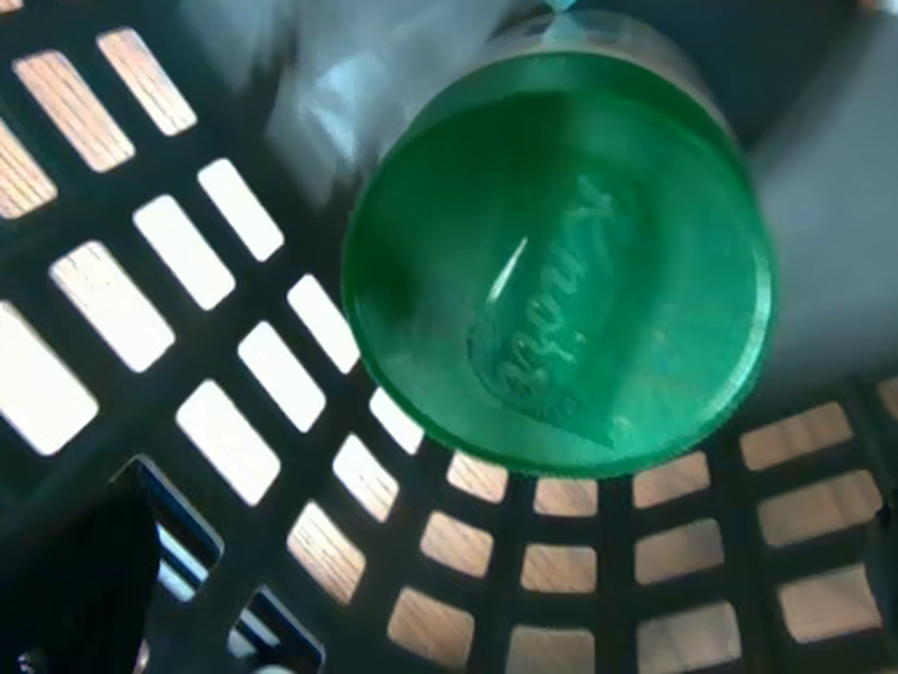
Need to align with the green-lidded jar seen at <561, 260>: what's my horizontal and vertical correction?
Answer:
right 1cm, up 2cm
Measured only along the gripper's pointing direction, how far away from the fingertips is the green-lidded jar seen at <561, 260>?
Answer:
3cm
